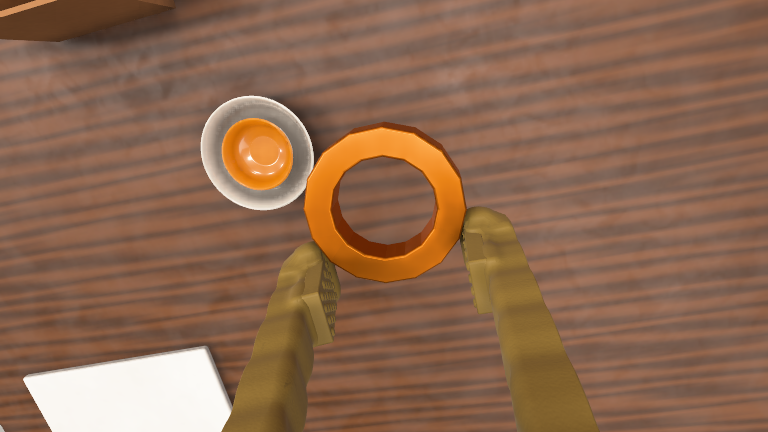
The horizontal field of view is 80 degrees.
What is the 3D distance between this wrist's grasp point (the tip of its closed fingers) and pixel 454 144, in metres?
0.341

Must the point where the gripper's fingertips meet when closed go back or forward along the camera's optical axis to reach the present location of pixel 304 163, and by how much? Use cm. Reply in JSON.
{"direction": "forward", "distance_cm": 32.7}

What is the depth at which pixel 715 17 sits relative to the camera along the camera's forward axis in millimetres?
434

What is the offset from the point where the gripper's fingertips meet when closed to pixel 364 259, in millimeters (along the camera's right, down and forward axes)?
(-12, 0, -7)

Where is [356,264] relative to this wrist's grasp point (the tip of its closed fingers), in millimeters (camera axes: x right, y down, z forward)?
(-15, 2, -6)

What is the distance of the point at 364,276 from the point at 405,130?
55 mm

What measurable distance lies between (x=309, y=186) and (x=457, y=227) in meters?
0.053

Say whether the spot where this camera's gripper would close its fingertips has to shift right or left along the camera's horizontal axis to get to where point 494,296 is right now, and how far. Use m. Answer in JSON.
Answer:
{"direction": "right", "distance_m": 0.023}

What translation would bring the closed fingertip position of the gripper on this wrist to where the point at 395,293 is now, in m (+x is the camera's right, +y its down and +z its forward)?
(0.009, 0.078, 0.385)

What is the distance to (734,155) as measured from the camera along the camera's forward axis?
473 mm

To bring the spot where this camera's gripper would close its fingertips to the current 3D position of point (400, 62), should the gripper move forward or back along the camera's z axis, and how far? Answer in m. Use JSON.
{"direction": "forward", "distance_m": 0.298}

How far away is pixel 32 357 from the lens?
63.8 centimetres

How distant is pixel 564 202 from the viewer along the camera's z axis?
0.504m

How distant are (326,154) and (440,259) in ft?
0.178

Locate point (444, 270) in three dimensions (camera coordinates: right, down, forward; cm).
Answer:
(7.2, 6.4, 54.2)

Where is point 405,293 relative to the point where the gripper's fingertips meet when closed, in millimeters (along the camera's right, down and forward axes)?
(21, 78, 384)

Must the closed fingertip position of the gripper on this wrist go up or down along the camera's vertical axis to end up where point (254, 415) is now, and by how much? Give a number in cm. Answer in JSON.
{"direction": "down", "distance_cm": 2.4}

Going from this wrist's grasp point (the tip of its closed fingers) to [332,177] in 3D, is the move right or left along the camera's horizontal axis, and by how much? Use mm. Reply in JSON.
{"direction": "left", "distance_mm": 23}

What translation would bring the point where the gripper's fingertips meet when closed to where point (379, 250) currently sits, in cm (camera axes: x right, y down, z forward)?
(-0.7, -0.3, -0.2)

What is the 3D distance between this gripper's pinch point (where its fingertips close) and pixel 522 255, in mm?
53
